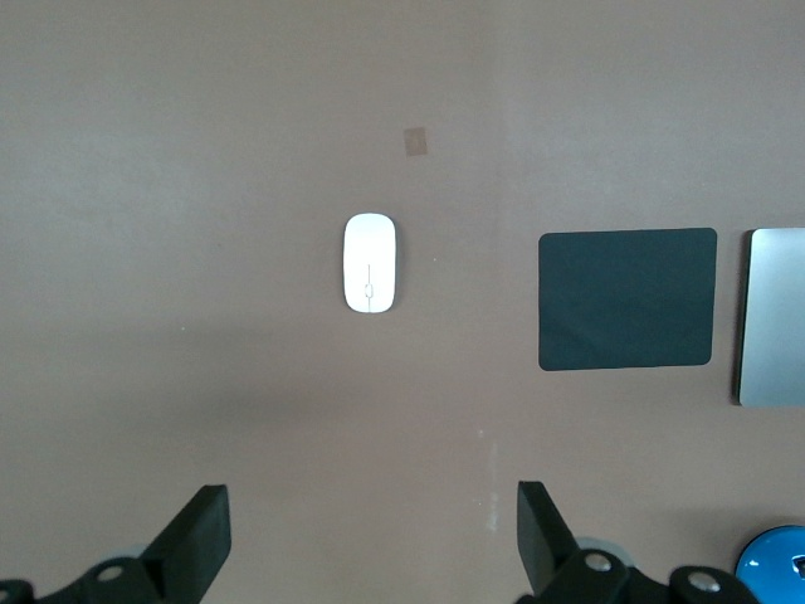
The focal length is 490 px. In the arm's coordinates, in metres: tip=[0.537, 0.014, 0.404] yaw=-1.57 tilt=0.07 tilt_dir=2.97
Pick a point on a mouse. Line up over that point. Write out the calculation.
Mouse: pixel (370, 233)
Where the gripper would land: (401, 307)
Error right in the picture: about -0.034 m
Error up in the picture: about 0.086 m
Picture right, in the arm's axes = (cos(yaw), sin(yaw)) = (cos(-1.57), sin(-1.57)) = (0.001, -1.000)
Picture up, in the arm's axes = (-sin(yaw), cos(yaw)) = (1.000, 0.001)
Move = error right * picture right + error up * picture up = -0.034 * (0.001, -1.000) + 0.086 * (1.000, 0.001) = (0.086, 0.034) m
Target = tip + move = (0.537, 0.014) + (0.086, 0.034) = (0.623, 0.048) m
Length of the move = sqrt(0.086^2 + 0.034^2) = 0.092 m
Lined up before the move (within 0.02 m)? 0.092 >= 0.02, so no
